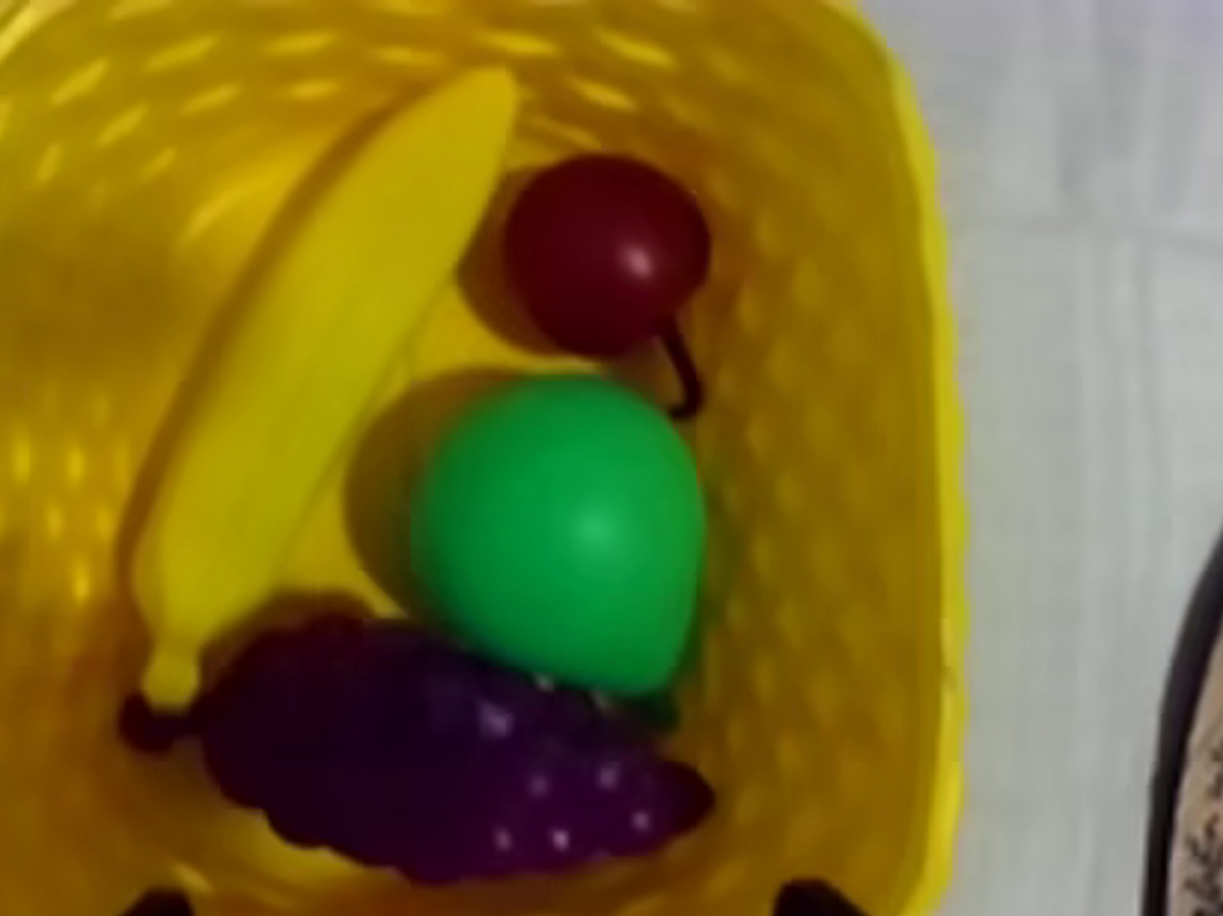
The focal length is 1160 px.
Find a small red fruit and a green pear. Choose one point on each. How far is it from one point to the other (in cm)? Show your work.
Small red fruit: at (608, 251), depth ≈ 24.9 cm
Green pear: at (563, 536), depth ≈ 24.0 cm
Difference in the image plane ≈ 6.5 cm
Depth difference = 24.9 − 24.0 = 0.9 cm
Straight-line distance = √(difference in the image plane² + depth difference²) = √(6.5² + 0.9²) = 6.6 cm
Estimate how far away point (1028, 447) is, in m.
0.273
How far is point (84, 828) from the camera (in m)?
0.236
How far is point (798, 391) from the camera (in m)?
0.222
